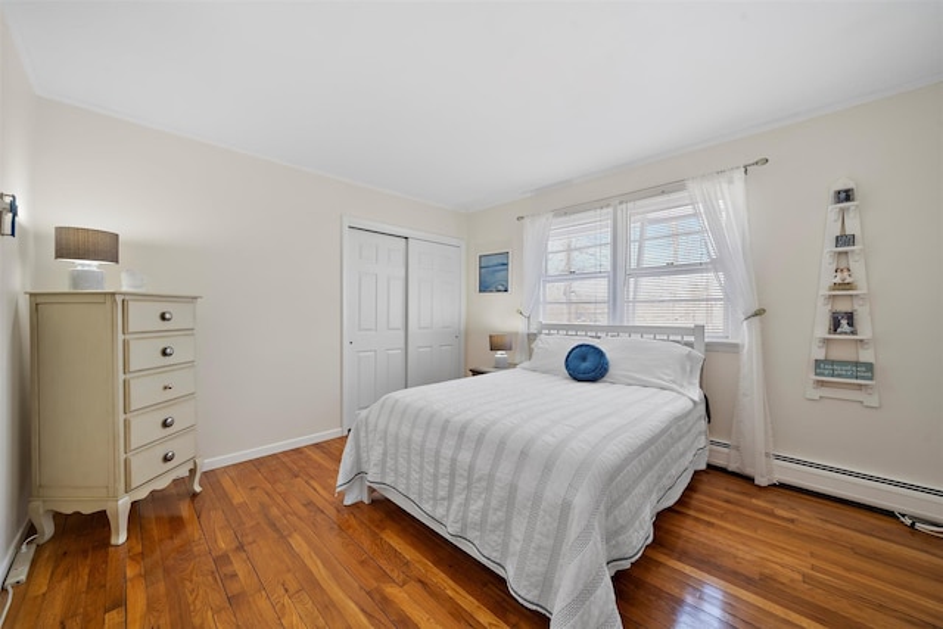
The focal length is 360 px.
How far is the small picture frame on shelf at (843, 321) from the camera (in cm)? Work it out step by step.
Edges: (829, 327), (856, 327)
Physical size ≈ 17.4 cm
Apparent size = 856 - 829 = 27 px
Depth = focal length · physical size / apparent size = 360 · 17.4 / 27 = 232.0 cm
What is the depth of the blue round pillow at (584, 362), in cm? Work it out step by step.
Edges: (564, 362), (608, 362)
Physical size ≈ 33.7 cm
Apparent size = 608 - 564 = 44 px
Depth = focal length · physical size / apparent size = 360 · 33.7 / 44 = 275.7 cm
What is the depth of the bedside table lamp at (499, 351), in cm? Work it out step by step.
Edges: (501, 333), (501, 369)
Physical size ≈ 37.4 cm
Apparent size = 369 - 333 = 36 px
Depth = focal length · physical size / apparent size = 360 · 37.4 / 36 = 374.0 cm
